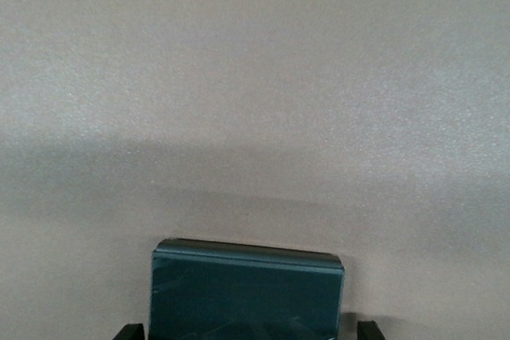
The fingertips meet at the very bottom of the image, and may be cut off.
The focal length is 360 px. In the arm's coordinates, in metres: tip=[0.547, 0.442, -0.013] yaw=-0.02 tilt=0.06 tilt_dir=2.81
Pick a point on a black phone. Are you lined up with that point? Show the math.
Black phone: at (243, 337)
Spot straight below the gripper: (251, 329)
Offset right in the picture ~ 0.001 m
Offset up in the picture ~ 0.011 m, ignoring height (the point only appears below the landing spot because of the viewpoint)
Picture right, in the arm's axes = (cos(yaw), sin(yaw)) = (cos(-0.02), sin(-0.02)) = (1.000, -0.020)
Picture up, in the arm's axes = (-sin(yaw), cos(yaw)) = (0.020, 1.000)
Move = offset right * picture right + offset up * picture up = 0.001 * (1.000, -0.020) + 0.011 * (0.020, 1.000) = (0.001, 0.011) m
Goal = tip + move = (0.547, 0.442) + (0.001, 0.011) = (0.548, 0.453) m
Length of the move = sqrt(0.001**2 + 0.011**2) = 0.011 m
Lined up (within 0.02 m)? 0.011 < 0.02, so yes
